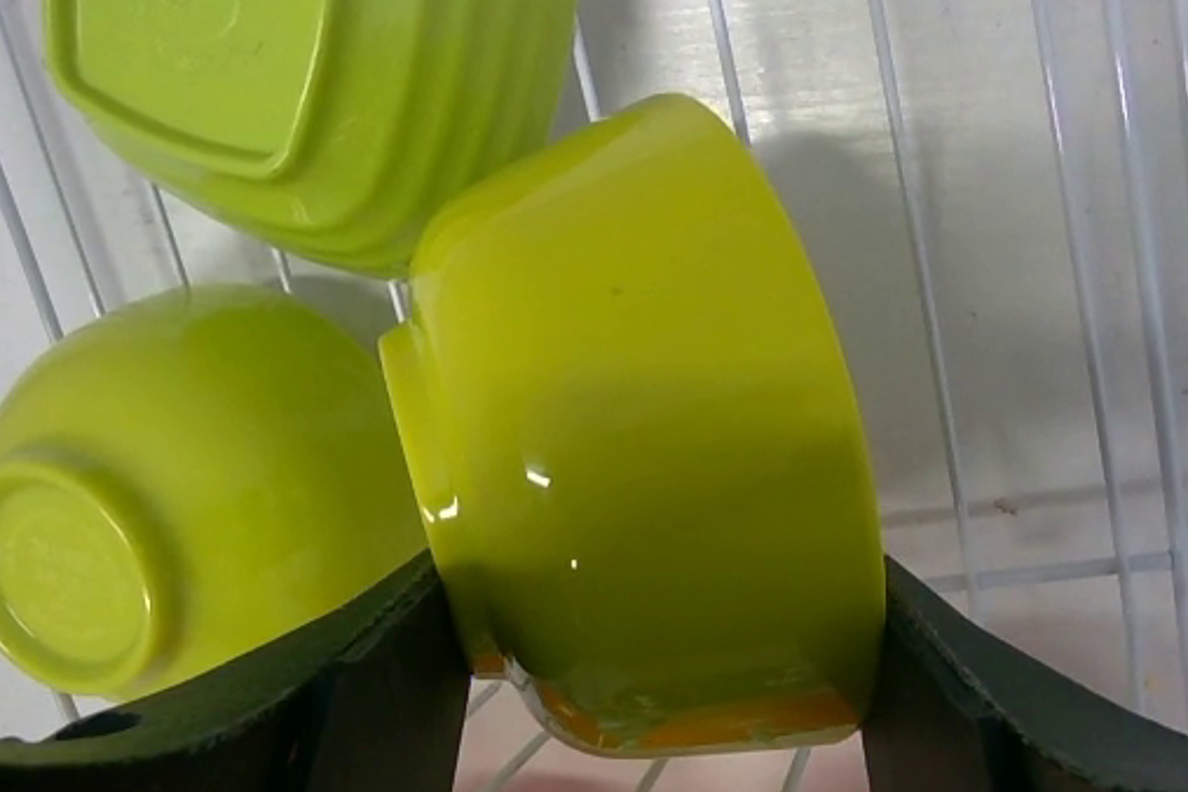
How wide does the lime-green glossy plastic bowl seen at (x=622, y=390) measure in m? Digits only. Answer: 0.059
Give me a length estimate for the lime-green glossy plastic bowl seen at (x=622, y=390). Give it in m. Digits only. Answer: 0.088
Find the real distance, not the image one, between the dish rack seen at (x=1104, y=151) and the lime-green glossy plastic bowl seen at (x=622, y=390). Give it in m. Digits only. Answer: 0.136
